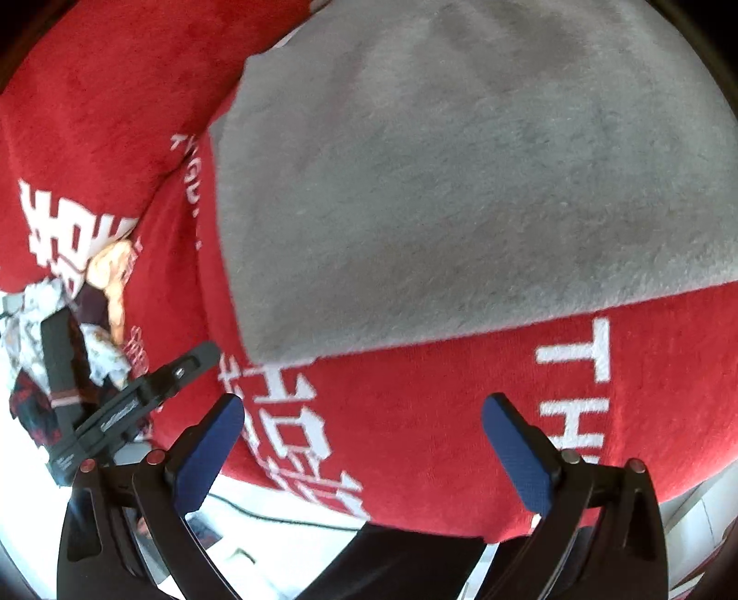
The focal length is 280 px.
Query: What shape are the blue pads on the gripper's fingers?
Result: Roughly rectangular
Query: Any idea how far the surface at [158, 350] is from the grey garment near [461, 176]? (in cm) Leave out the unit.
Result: 47.3
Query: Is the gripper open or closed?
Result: The gripper is open, with a wide gap between its two fingers.
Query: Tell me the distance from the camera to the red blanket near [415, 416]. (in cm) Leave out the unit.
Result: 16.0
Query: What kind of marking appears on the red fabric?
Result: The red fabric has white lettering and characters on it.
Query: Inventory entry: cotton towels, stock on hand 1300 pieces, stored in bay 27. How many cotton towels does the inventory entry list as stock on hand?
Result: 1300 pieces
